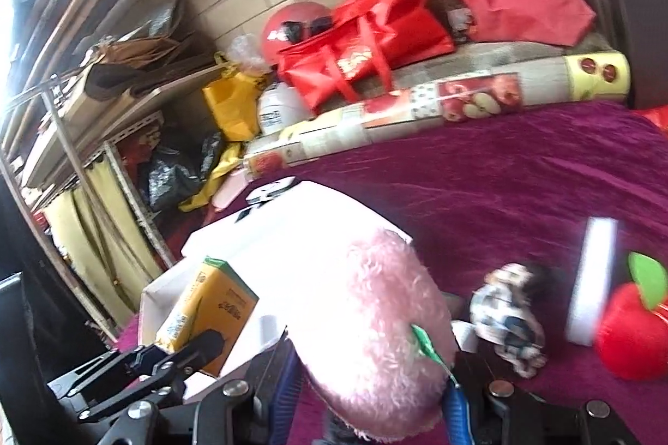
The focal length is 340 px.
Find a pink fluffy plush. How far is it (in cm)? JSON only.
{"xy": [361, 300], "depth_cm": 8.7}
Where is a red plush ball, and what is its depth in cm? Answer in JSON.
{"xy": [637, 344], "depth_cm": 14.4}
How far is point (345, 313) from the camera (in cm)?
8.7
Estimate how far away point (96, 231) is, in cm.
112.7
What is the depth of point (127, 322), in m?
1.427
